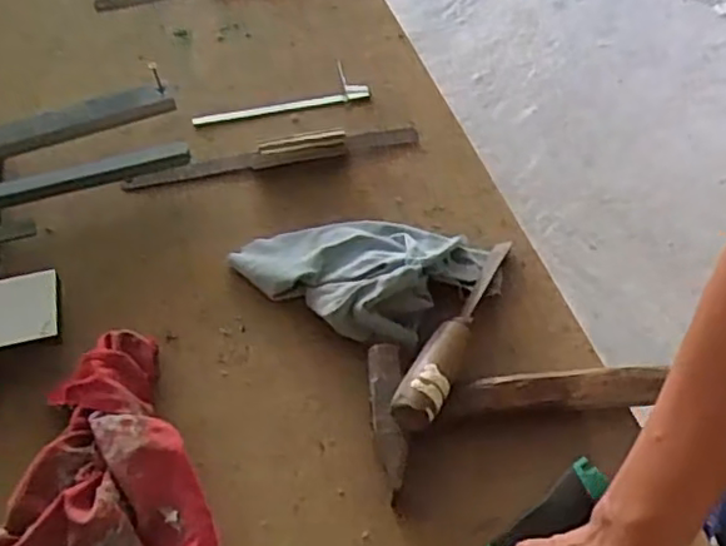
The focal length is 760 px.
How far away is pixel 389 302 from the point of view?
63.7 centimetres

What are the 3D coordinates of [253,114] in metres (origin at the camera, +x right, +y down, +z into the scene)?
(-0.116, -0.167, 0.808)

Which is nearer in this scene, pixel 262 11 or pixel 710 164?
pixel 262 11

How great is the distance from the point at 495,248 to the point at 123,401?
14.00 inches

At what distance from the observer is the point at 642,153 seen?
1551 mm

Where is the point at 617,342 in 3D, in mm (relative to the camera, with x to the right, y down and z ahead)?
(429, 117, 1287)

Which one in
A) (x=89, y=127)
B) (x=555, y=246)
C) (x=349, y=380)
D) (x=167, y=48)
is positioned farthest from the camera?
(x=555, y=246)

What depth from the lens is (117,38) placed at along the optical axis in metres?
0.86

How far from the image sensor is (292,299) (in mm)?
680

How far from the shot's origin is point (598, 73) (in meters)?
1.67

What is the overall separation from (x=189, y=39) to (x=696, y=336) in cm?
68.0

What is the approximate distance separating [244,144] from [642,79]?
3.871ft

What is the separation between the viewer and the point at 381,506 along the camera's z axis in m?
0.59

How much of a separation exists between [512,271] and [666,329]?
70.4cm

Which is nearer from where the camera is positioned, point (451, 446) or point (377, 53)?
point (451, 446)

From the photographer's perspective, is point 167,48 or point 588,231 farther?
point 588,231

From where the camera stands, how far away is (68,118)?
734 millimetres

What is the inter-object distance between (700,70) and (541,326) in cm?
122.3

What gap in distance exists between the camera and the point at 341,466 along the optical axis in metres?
0.60

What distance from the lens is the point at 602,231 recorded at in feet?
4.72

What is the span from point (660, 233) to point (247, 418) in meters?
1.06

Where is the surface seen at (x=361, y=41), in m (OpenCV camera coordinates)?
(-0.002, -0.265, 0.879)

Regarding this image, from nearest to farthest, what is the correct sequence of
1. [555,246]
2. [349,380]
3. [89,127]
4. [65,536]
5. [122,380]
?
[65,536] < [122,380] < [349,380] < [89,127] < [555,246]
